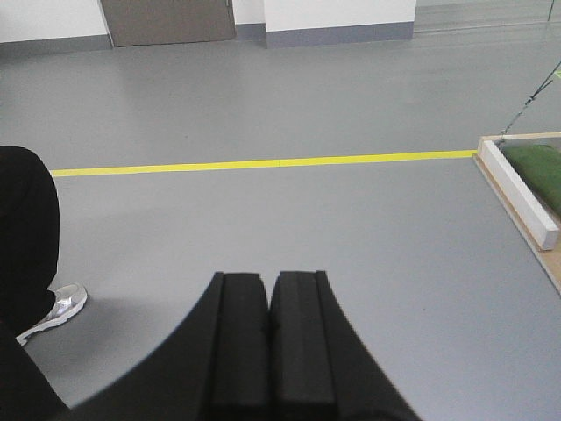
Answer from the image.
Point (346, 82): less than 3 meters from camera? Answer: Yes.
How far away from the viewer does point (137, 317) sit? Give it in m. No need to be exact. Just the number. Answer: 1.19
